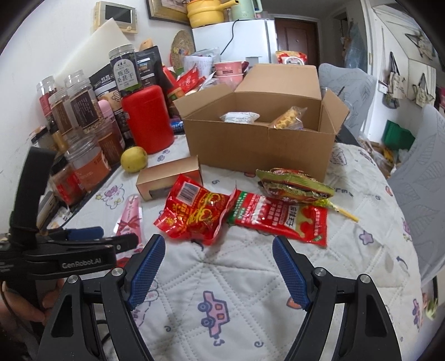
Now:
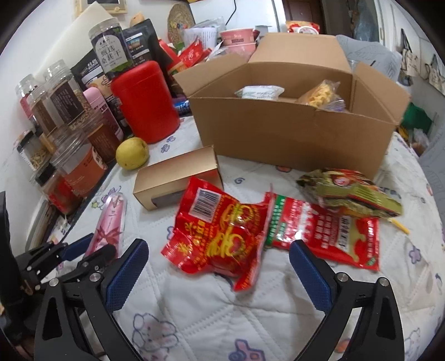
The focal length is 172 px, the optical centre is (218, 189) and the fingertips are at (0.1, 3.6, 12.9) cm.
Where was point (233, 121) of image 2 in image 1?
[214, 138]
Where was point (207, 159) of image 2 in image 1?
[192, 164]
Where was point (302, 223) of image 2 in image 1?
[258, 208]
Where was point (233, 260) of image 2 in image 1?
[203, 223]
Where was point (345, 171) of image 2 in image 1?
[290, 170]
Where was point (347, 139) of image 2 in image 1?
[294, 148]
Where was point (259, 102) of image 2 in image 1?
[237, 125]
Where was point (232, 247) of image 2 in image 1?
[204, 215]
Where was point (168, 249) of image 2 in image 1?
[159, 221]
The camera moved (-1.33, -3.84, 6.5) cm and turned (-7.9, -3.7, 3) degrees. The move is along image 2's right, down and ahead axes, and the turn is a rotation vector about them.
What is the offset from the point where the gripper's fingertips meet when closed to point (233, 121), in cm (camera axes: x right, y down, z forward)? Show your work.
In image 1: (214, 138)
Lens distortion: too large to triangulate
Depth by eye ≈ 17.5 cm
Right of the camera ≈ 1.6 cm
Down from the camera ≈ -7.4 cm
Offset = (right, down, depth) - fingertips = (1.6, -7.4, 17.5) - (0.1, 3.6, 12.9) = (1.5, -11.0, 4.6) cm
Is that point where the fingertips would close? no
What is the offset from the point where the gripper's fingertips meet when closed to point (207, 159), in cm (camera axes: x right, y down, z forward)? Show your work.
In image 1: (192, 164)
Lens distortion: too large to triangulate
Depth by eye ≈ 17.9 cm
Right of the camera = (x - centre x) × depth / focal length = (207 - 218) × 17.9 / 172 = -1.1 cm
Down from the camera = (y - centre y) × depth / focal length = (159 - 189) × 17.9 / 172 = -3.1 cm
Offset = (right, down, depth) - fingertips = (-1.1, -3.1, 17.9) - (0.1, 3.6, 12.9) = (-1.2, -6.7, 5.0) cm
Is that point where the fingertips would close? no
